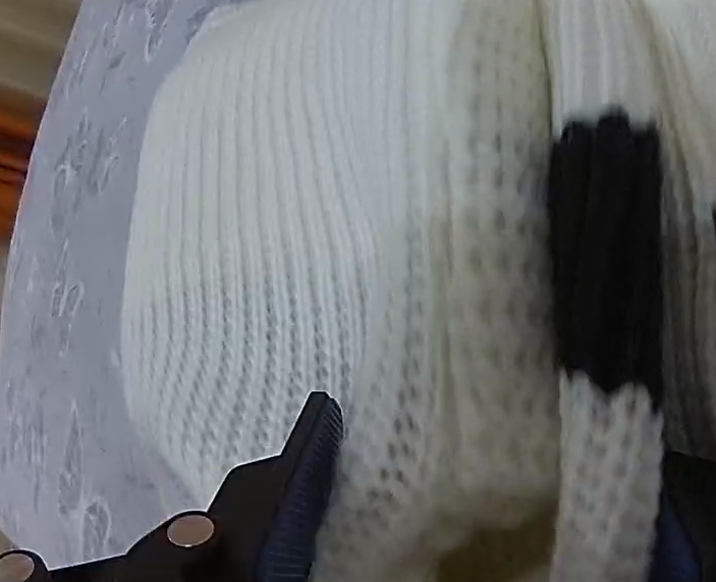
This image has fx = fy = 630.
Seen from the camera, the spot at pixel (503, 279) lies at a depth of 9.8 centimeters.
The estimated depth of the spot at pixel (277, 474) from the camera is 9.7 centimeters.
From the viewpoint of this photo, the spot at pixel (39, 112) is 144.9 centimeters away.
